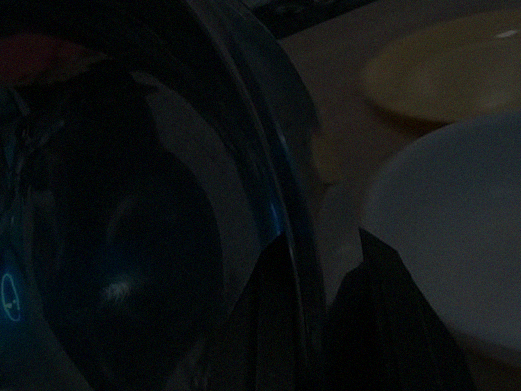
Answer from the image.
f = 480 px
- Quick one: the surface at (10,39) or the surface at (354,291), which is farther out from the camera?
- The surface at (10,39)
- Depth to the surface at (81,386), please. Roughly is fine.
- 14cm
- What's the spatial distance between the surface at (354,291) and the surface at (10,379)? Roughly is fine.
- 13cm
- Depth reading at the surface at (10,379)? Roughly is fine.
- 15cm
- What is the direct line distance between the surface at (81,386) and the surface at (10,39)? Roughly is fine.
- 10cm
